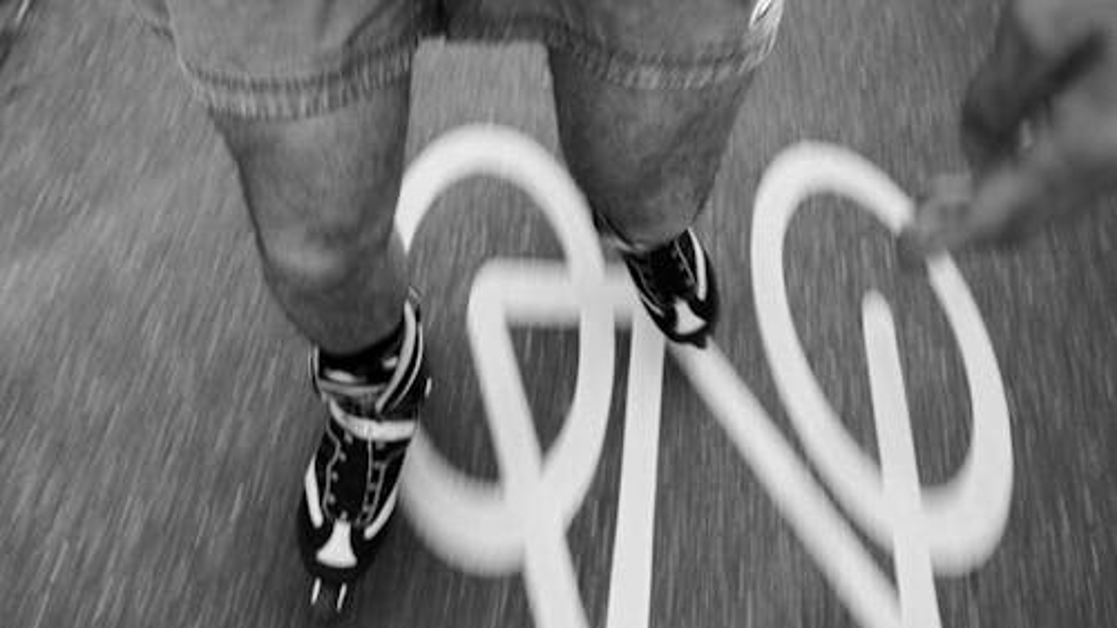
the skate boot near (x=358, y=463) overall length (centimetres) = 30.8
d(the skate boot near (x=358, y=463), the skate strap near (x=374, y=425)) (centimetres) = 4.2
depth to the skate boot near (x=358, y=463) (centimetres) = 136.7
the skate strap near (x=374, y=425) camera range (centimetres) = 135.6
